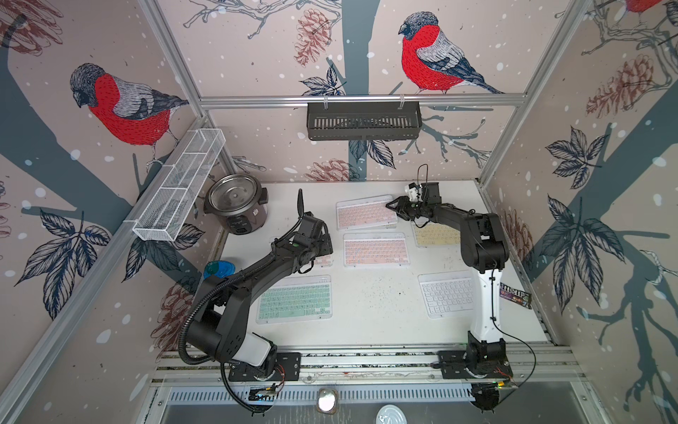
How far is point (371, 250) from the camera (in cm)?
99.7
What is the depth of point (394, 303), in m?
0.870
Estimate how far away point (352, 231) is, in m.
1.061
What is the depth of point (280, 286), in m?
0.895
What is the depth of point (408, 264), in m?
0.961
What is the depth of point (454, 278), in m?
0.918
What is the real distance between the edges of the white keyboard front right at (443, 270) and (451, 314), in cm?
15.1
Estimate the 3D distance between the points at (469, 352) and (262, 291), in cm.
55.8
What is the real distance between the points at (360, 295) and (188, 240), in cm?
63.9
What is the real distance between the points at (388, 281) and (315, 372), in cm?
36.4
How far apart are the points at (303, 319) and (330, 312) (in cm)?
9.0
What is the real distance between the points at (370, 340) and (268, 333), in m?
0.331
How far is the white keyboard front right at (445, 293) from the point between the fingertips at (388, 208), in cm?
38.4
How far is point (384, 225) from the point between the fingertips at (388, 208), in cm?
7.4
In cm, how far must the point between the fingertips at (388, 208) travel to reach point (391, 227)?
7.9
